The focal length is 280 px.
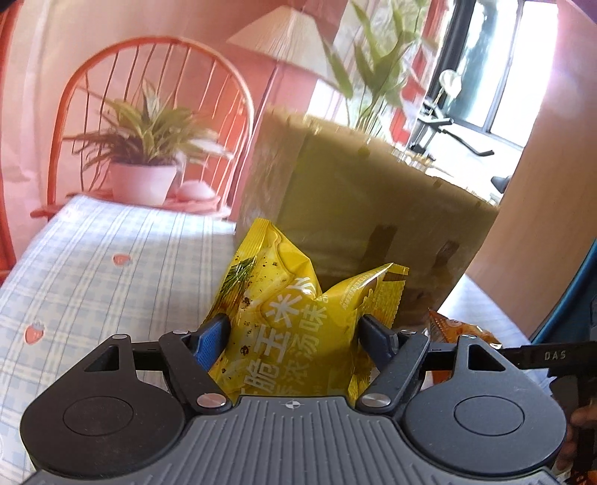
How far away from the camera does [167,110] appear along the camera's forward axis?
435mm

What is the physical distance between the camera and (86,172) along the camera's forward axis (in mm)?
410

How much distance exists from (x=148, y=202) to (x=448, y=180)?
0.52 metres

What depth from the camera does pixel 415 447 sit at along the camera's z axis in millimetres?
43

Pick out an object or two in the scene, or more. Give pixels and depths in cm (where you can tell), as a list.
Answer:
- yellow snack bag (284, 317): 11.8 cm
- potted plant (146, 149): 45.4 cm
- bench (93, 268): 28.5 cm
- cardboard box (366, 209): 24.8 cm
- red chair (75, 89)

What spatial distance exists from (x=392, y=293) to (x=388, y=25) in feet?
2.40

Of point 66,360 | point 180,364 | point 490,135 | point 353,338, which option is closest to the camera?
point 180,364

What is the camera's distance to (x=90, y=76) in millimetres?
316

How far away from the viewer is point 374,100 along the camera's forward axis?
64.2cm

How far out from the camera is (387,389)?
0.206ft

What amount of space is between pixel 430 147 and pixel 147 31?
1559mm

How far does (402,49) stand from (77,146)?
0.81 metres

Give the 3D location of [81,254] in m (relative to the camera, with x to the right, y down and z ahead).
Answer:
(-0.286, 0.006, 0.296)

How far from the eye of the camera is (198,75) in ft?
1.39

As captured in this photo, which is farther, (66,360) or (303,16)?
(303,16)

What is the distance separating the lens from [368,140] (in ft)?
0.71

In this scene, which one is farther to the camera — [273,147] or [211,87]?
[211,87]

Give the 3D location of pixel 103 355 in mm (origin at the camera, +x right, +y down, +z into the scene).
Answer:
(-64, 36, 73)
